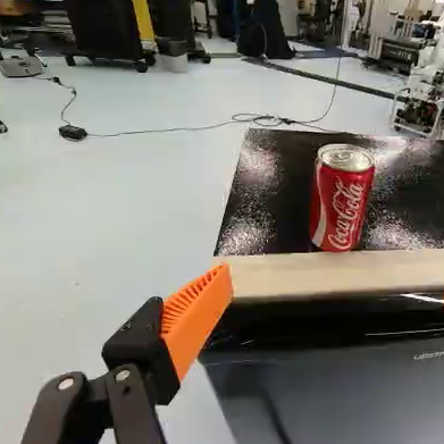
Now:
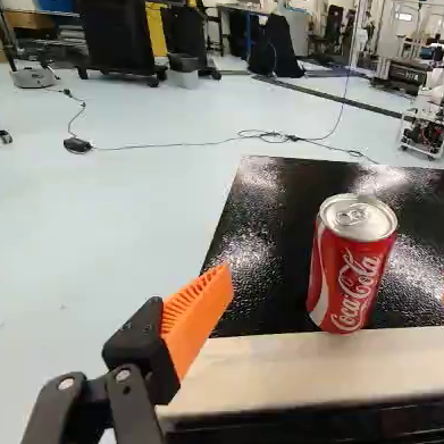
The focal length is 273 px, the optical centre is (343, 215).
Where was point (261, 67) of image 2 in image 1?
[251, 49]
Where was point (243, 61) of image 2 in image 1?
[232, 43]
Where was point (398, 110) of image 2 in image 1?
[391, 91]
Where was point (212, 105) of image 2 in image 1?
[204, 89]
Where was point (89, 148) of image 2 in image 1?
[85, 135]
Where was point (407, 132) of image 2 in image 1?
[400, 112]
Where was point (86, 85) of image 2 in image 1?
[75, 72]
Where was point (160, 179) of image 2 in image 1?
[158, 164]
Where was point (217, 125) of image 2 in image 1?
[210, 109]
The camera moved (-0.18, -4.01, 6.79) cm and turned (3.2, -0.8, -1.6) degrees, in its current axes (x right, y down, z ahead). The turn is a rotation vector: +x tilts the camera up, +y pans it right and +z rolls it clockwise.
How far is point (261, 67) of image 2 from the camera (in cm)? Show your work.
In image 1: (251, 49)
Lens distortion: small
Without the rotation = (251, 49) rotated by (-3.2, 0.8, 1.6) degrees = (262, 68)
Disparity in x = 262 − 261 = 1 px, too small to triangulate
Estimated depth ≈ 497.8 cm
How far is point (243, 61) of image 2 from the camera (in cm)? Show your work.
In image 1: (232, 43)
Lens distortion: small
Without the rotation = (232, 43) rotated by (-3.2, 0.8, 1.6) degrees = (244, 62)
Disparity in x = 244 − 243 = 1 px, too small to triangulate
Estimated depth ≈ 582.3 cm
